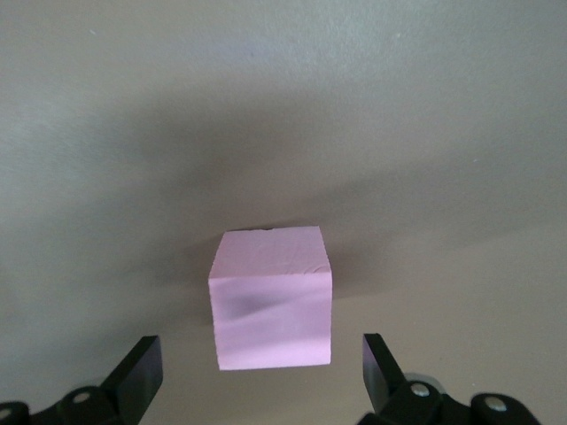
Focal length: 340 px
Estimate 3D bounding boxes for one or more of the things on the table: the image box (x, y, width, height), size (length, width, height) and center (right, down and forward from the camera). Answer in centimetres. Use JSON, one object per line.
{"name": "pink cube", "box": [208, 227, 124, 143], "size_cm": [5.9, 5.5, 6.3], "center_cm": [-0.6, 4.5, 20.1]}

